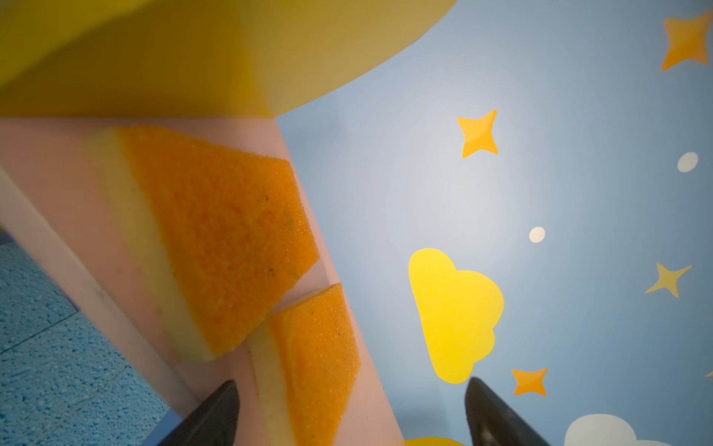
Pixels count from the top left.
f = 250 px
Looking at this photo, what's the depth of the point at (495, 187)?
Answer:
0.336 m
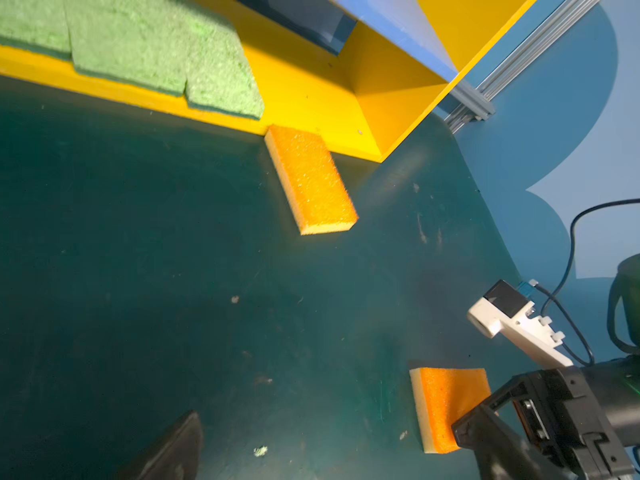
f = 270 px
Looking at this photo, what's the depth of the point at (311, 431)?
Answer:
0.190 m
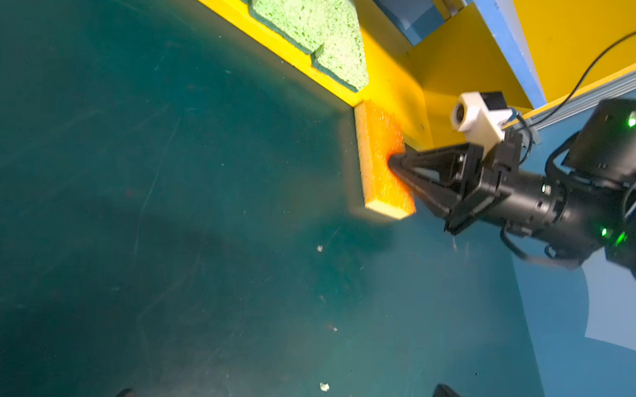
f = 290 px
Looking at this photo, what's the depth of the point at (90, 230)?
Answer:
0.126 m
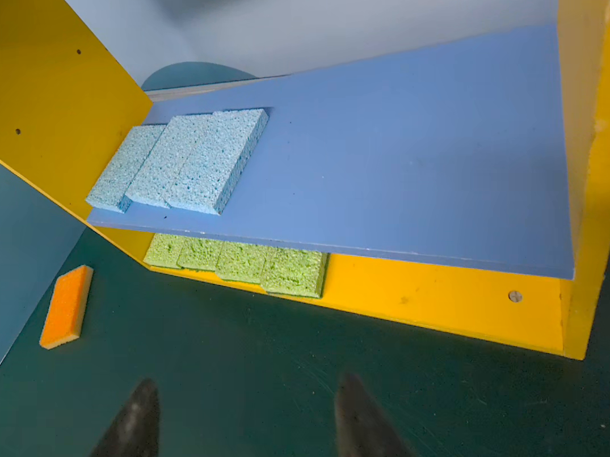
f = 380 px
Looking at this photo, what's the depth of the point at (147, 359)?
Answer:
0.503 m
